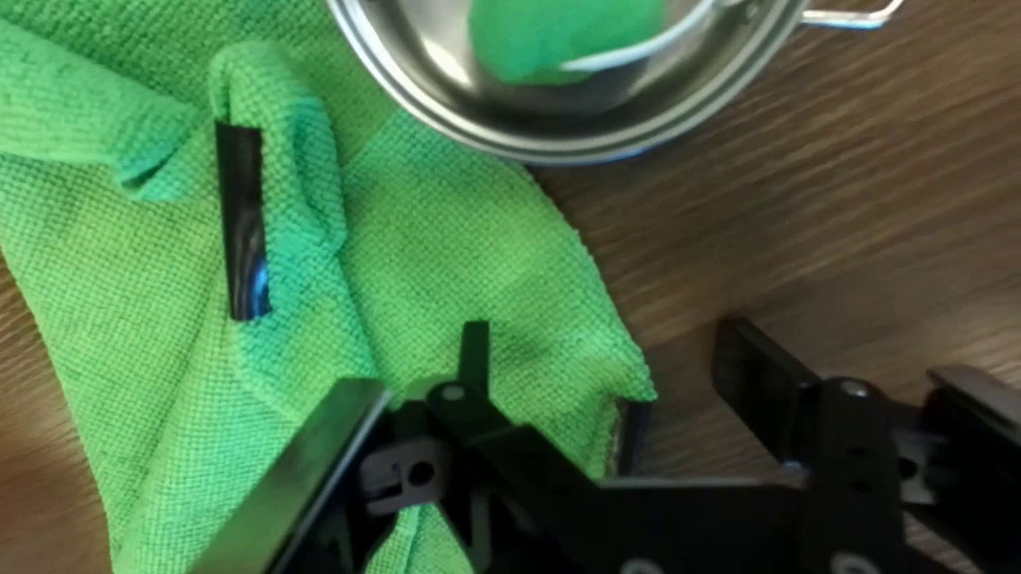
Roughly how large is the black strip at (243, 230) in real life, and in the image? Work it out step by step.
True span ≈ 4.6 cm
Edges: (237, 126), (249, 319)
Span in pixels = √((249 - 237)² + (319 - 126)²) = 193 px
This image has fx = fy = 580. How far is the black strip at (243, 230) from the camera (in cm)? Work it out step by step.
Distance = focal length × true span / span in pixels = 580 × 4.6 / 193 = 13.8 cm
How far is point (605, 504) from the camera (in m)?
0.080
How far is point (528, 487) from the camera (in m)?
0.086
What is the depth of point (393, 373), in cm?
17.1
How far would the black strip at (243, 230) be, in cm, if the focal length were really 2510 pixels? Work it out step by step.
Distance = focal length × true span / span in pixels = 2510 × 4.6 / 193 = 59.8 cm
